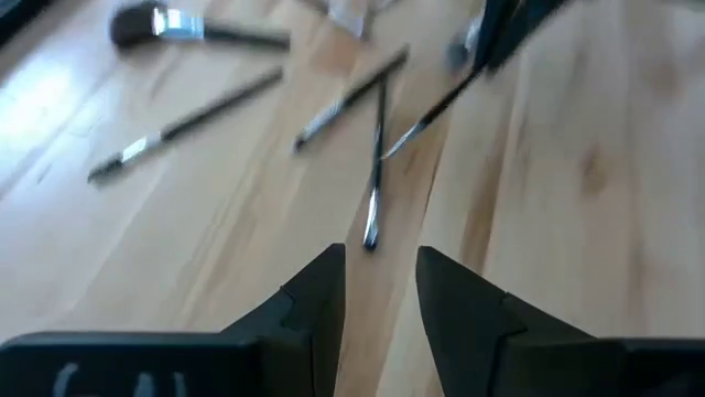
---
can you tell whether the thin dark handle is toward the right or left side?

left

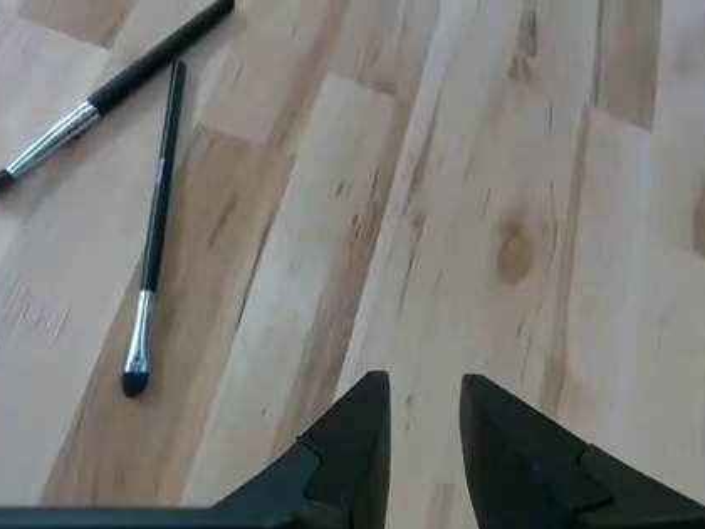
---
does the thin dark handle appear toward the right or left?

left

